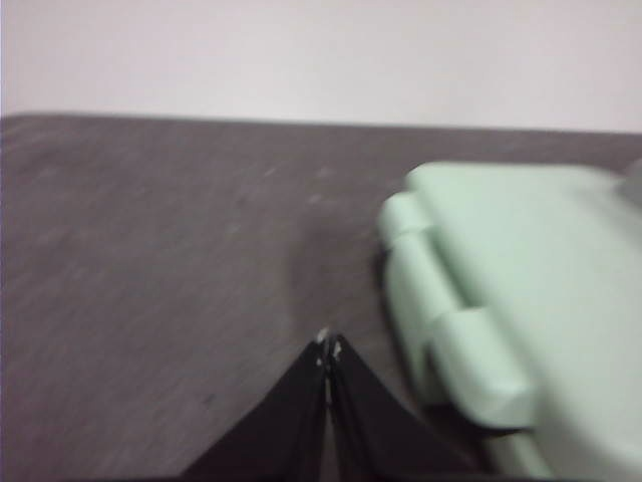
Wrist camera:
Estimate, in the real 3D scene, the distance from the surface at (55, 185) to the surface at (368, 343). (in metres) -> roughly 0.361 m
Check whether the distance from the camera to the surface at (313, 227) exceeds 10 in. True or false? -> true
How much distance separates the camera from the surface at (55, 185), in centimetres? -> Approximately 45.9 cm.
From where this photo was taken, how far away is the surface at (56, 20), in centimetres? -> 59.6 cm or so.
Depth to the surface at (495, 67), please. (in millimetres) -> Maybe 697 mm.
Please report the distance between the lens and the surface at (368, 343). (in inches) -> 11.9 in, roughly.
